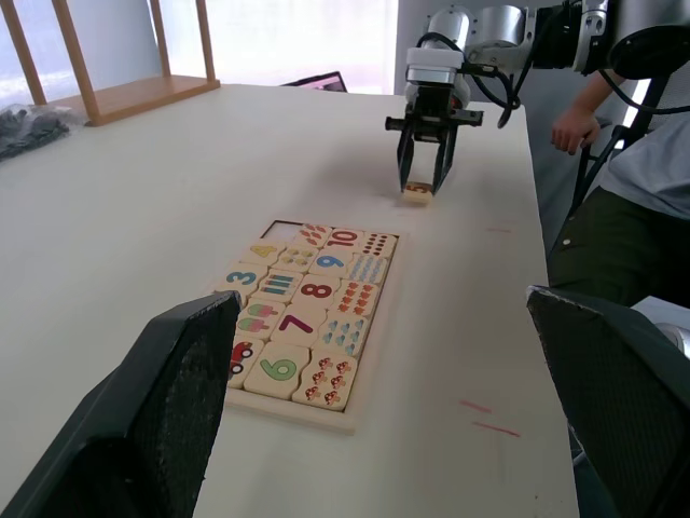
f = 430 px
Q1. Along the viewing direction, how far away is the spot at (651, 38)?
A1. 35.1 centimetres or so.

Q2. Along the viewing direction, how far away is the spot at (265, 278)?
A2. 30.5 centimetres or so.

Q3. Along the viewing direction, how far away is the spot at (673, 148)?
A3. 80.0 centimetres or so.

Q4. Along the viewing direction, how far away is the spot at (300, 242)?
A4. 34.9 centimetres or so.

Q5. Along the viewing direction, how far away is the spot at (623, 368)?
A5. 6.9 centimetres or so.

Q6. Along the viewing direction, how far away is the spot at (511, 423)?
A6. 21.0 centimetres or so.

